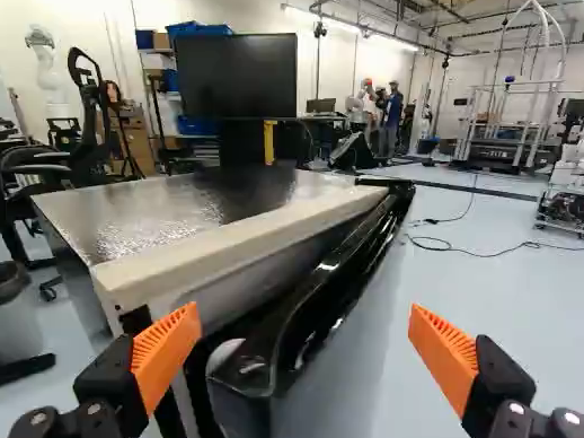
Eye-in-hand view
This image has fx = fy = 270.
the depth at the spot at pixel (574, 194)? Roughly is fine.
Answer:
It's about 2.3 m away.
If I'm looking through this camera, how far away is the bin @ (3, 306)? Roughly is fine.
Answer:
It's about 1.0 m away.
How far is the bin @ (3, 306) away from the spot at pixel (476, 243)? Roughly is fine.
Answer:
They're about 2.9 m apart.
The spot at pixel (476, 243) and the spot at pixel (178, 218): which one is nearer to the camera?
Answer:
The spot at pixel (178, 218) is in front.
